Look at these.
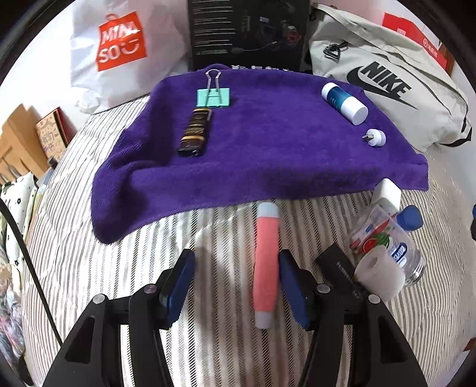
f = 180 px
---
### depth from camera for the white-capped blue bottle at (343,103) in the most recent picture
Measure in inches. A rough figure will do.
roughly 8 inches

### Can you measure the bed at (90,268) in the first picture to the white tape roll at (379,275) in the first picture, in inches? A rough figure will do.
roughly 9 inches

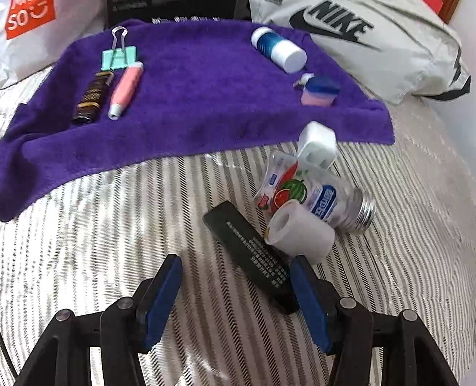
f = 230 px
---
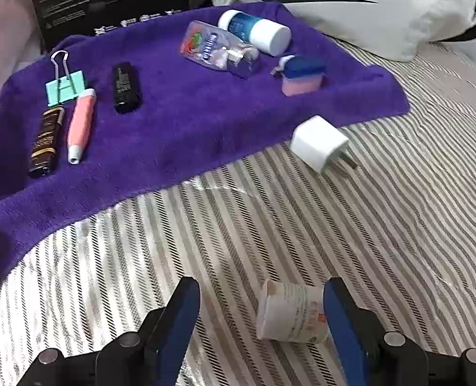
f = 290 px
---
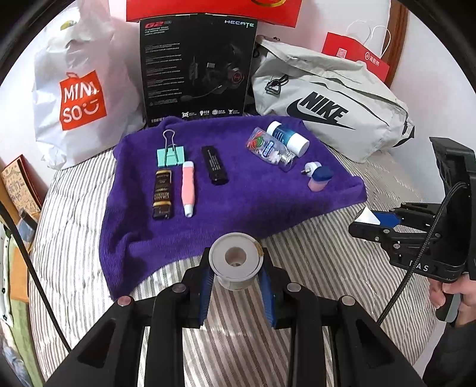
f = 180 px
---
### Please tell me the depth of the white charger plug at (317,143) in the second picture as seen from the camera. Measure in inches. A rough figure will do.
roughly 6 inches

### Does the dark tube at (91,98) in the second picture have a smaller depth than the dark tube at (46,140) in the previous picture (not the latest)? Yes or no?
yes

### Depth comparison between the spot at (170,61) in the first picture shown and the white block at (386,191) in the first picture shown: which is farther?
the spot at (170,61) in the first picture shown

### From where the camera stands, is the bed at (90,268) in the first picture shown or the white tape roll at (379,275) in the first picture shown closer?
the white tape roll

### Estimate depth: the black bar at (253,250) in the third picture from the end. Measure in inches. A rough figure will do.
roughly 5 inches

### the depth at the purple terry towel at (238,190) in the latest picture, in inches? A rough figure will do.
roughly 10 inches

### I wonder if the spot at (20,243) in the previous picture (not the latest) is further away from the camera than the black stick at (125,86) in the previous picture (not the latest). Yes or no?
no

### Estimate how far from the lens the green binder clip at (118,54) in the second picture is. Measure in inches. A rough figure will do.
roughly 8 inches

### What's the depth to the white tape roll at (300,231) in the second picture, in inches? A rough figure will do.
roughly 4 inches

